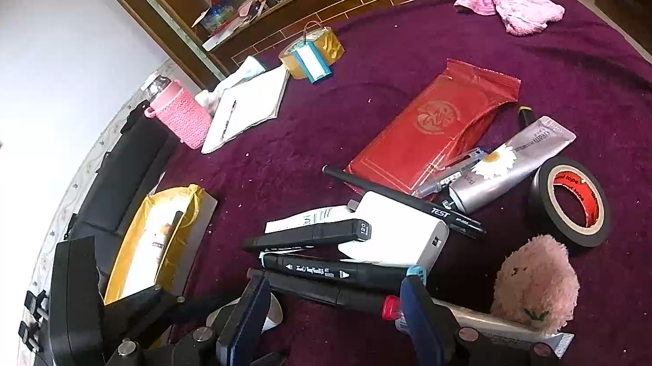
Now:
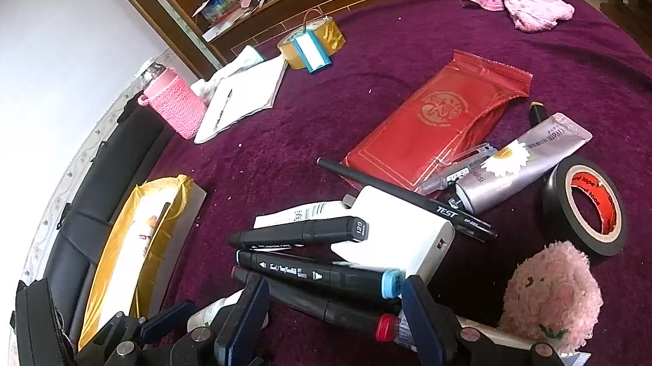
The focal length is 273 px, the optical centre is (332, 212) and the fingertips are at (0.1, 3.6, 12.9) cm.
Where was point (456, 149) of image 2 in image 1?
[449, 154]
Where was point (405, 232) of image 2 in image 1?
[404, 231]
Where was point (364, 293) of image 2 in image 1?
[369, 286]
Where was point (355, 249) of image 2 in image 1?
[360, 248]
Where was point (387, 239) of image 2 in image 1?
[389, 237]
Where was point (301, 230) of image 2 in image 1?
[311, 233]
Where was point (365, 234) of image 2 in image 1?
[368, 234]
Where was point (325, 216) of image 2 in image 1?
[332, 219]
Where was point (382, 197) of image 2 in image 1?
[383, 201]
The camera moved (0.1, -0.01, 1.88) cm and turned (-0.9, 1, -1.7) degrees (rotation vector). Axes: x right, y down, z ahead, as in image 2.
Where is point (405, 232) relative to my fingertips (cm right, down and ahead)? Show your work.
In image 1: (404, 231)
Lens distortion: small
Corrected for the turn = (404, 231) rotated by (0.9, -1, 1.7) degrees = (398, 229)
Shift in x = 398 - 405 = -7 px, too small to triangulate
Estimated depth ~ 13.5 cm
Right of the camera = (x - centre x) * depth / focal length = (405 - 332) * 13.5 / 273 = 3.6 cm
Down from the camera = (y - centre y) * depth / focal length = (232 - 212) * 13.5 / 273 = 1.0 cm
Offset = (right, down, depth) - fingertips = (3.6, 1.0, 13.5) - (0.1, 3.6, 12.9) = (3.5, -2.6, 0.6) cm
Between the fingers? no
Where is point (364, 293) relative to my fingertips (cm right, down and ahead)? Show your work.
In image 1: (369, 286)
Lens distortion: small
Corrected for the turn = (369, 286) rotated by (0.9, -1, 1.7) degrees = (362, 282)
Shift in y = 282 - 293 = -11 px
Pixels from centre = 282 - 212 = 70 px
Depth = (focal length * move down - pixels from centre * move ahead) / shift = (273 * (-0.01) - 70 * 1.88) / (-11) = (-2.73 - 131.6) / (-11) = -134.33 / (-11) = 12.2 cm
Right of the camera ~ 1.5 cm
Down from the camera ~ 3.8 cm
Offset = (right, down, depth) - fingertips = (1.5, 3.8, 12.2) - (0.1, 3.6, 12.9) = (1.4, 0.2, -0.7) cm
Between the fingers? yes
